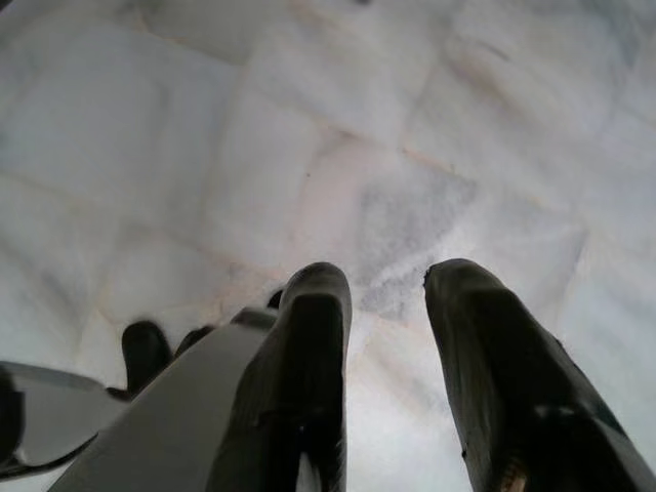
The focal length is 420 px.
<question>Depth estimate for point [301, 185], please. Tell me briefly.</question>
<answer>67.7 centimeters.</answer>
<question>What's the z-distance of point [568, 174] from the camera? Tell me briefly.</question>
<answer>68.1 centimeters, roughly.</answer>
<question>Between point [492, 31] and point [568, 174], how far is it? Answer in a sentence.</question>
<answer>That's roughly 26.9 centimeters.</answer>
<question>What depth would a depth sensor at the camera report for point [149, 269]? Tell me briefly.</question>
<answer>Roughly 67.3 centimeters.</answer>
<question>How far does the camera sit from point [157, 327]? Answer in a sentence.</question>
<answer>Point [157, 327] sits about 67.0 centimeters away.</answer>
<question>How far from point [264, 282] is point [301, 185]? Tell me briefly.</question>
<answer>Approximately 16.8 centimeters.</answer>
<question>In this picture, how far from the camera is point [554, 260]? Answer in a sentence.</question>
<answer>It's about 67.8 centimeters away.</answer>
